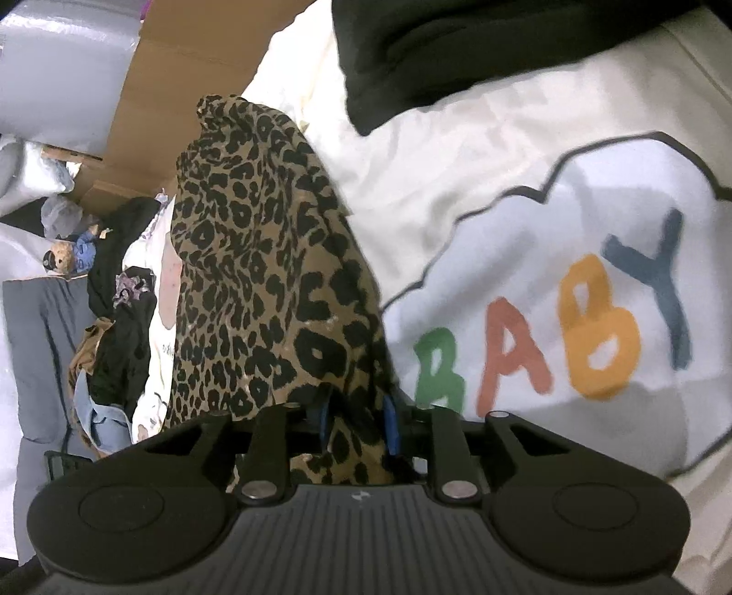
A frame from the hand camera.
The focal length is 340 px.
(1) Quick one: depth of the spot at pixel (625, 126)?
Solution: 83 millimeters
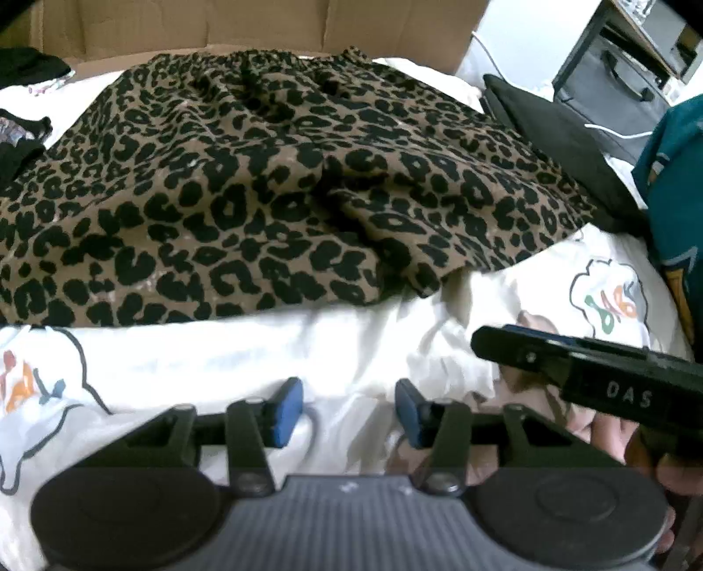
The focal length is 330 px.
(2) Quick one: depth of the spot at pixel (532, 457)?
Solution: 62 millimeters
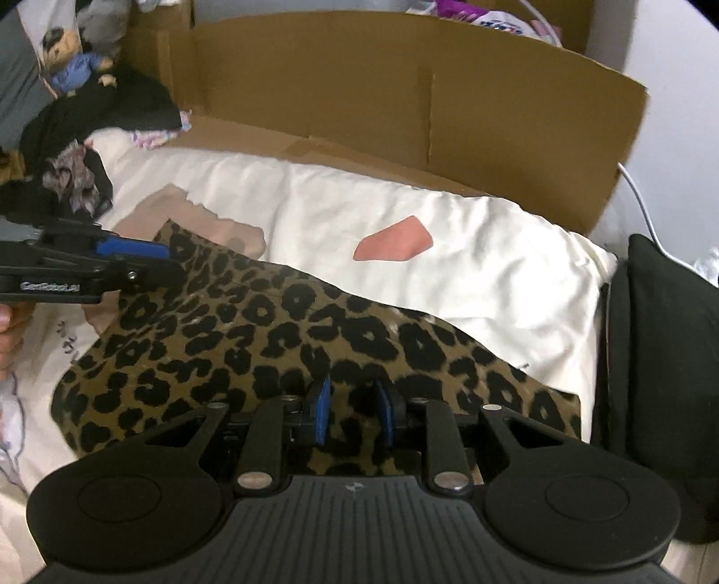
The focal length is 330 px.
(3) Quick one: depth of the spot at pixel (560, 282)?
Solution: 272 millimeters
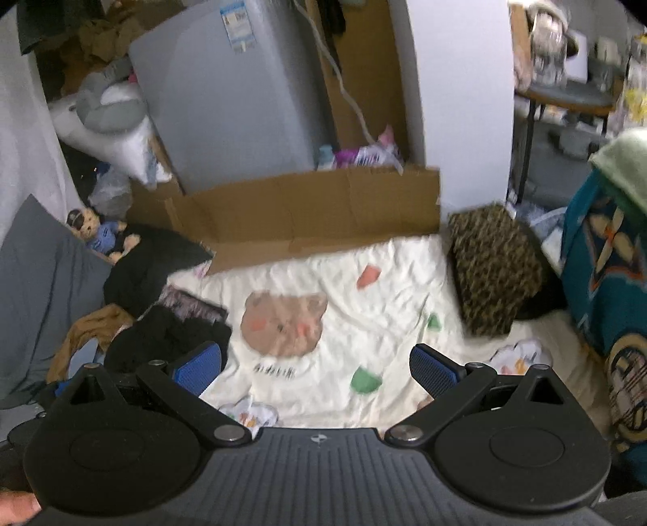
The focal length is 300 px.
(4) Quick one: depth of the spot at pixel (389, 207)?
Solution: 782 millimeters
